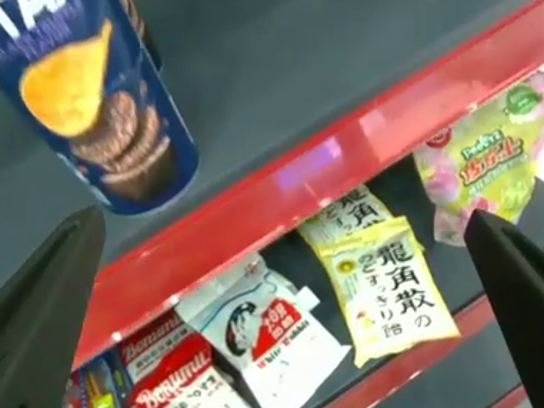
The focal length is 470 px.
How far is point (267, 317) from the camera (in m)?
0.634
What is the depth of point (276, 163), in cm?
26.6
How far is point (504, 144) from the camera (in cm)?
56.0
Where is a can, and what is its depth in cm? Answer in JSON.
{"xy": [46, 30], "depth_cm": 18.5}
